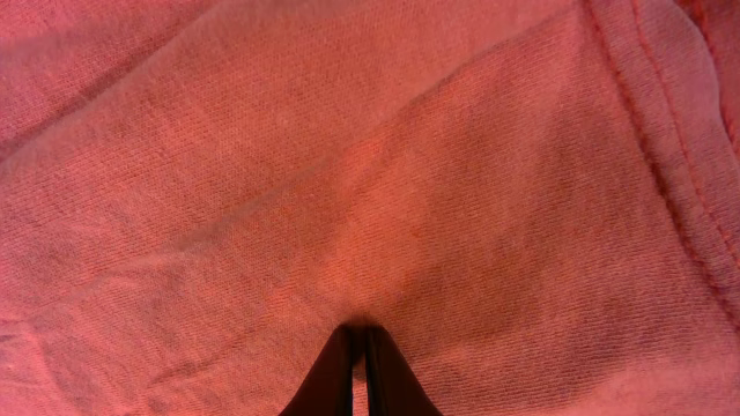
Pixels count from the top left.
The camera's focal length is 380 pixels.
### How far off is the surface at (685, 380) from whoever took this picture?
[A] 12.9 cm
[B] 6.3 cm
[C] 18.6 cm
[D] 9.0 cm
D

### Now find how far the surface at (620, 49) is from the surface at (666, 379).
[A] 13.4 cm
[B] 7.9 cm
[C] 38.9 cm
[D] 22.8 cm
B

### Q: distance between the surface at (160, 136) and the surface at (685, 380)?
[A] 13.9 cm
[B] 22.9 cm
A

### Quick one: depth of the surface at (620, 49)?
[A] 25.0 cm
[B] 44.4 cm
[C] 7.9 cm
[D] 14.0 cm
C

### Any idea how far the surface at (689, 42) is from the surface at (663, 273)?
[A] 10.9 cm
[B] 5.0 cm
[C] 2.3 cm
B

